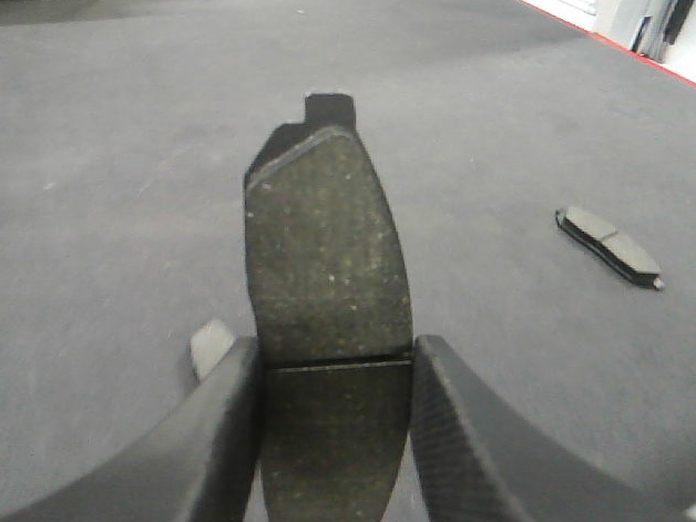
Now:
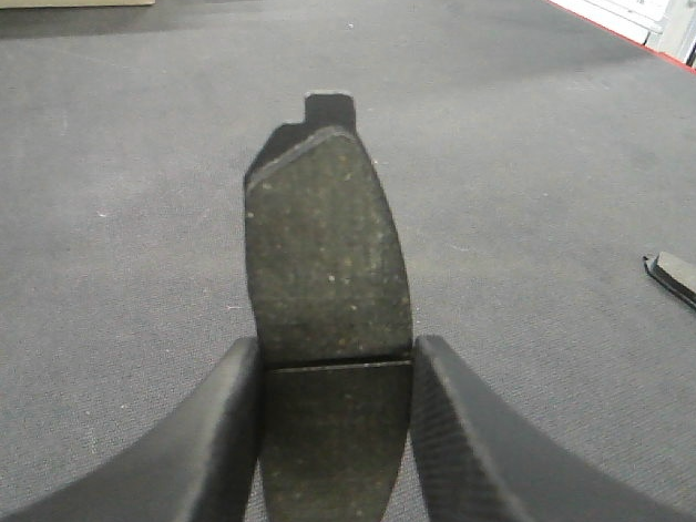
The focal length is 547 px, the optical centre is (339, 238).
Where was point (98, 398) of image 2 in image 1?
[40, 344]
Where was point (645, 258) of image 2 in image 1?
[557, 213]
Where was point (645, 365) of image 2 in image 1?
[547, 302]
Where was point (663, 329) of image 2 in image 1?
[567, 273]
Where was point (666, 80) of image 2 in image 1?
[597, 57]
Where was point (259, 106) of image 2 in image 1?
[205, 87]
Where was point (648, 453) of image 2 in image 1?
[543, 375]
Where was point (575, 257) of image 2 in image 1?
[494, 214]
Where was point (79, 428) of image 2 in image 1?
[21, 369]
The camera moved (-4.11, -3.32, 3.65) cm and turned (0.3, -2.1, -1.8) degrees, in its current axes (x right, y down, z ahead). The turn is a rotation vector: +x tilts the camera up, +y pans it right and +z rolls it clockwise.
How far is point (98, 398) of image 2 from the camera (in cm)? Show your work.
Match in image 1: (40, 344)
Lens distortion: small
With the camera's turn undone = (40, 344) rotated by (-0.3, 2.1, 1.8) degrees = (62, 336)
Shift in y = 336 - 398 = -62 px
Pixels from centre = 336 - 238 = 98 px
Depth = (focal length * move down - pixels from centre * move ahead) / shift = (547 * (-3.32) - 98 * 3.65) / (-62) = (-1816.04 - 357.7) / (-62) = -2173.74 / (-62) = 35.1 cm
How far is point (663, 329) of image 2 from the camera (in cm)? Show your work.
Match in image 1: (567, 273)
Lens distortion: small
With the camera's turn undone = (567, 273) rotated by (-0.3, 2.1, 1.8) degrees = (590, 284)
Shift in x = 590 - 663 = -73 px
Pixels from centre = 590 - 339 = 251 px
Depth = (focal length * move right - pixels from centre * move ahead) / shift = (547 * (-4.11) - 251 * 3.65) / (-73) = (-2248.17 - 916.15) / (-73) = -3164.32 / (-73) = 43.3 cm
